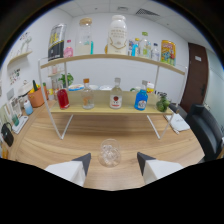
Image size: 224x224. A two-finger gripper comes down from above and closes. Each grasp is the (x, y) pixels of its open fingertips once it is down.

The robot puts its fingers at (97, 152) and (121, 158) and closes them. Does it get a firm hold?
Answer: Yes

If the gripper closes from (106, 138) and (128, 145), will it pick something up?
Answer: No

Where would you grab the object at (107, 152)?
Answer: [[97, 152], [123, 153]]

